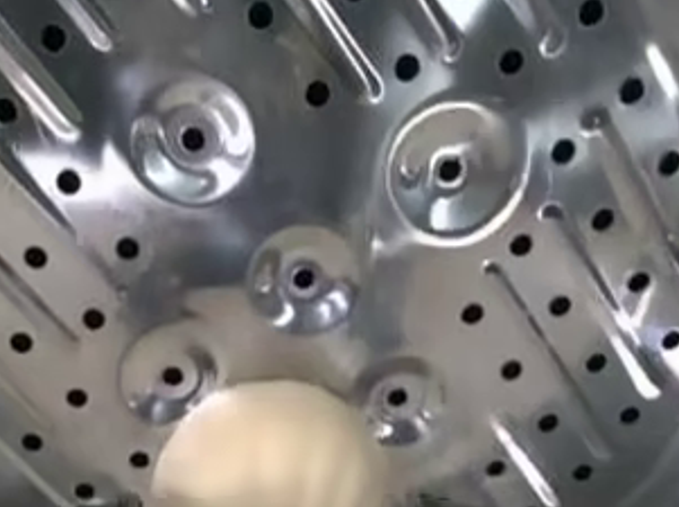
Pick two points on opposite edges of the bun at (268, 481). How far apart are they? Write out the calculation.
Real size: about 7.9 cm
Edge pixels: (152, 481), (393, 481)
Apparent size = 393 - 152 = 241 px
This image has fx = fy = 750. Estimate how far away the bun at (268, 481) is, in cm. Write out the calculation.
Depth = focal length * real size / apparent size = 750 * 7.9 / 241 = 24.6 cm
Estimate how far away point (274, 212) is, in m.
0.214
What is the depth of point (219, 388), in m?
0.236
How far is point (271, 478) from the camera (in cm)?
23.6
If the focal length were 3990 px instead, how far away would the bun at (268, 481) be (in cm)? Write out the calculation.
Depth = focal length * real size / apparent size = 3990 * 7.9 / 241 = 130.8 cm
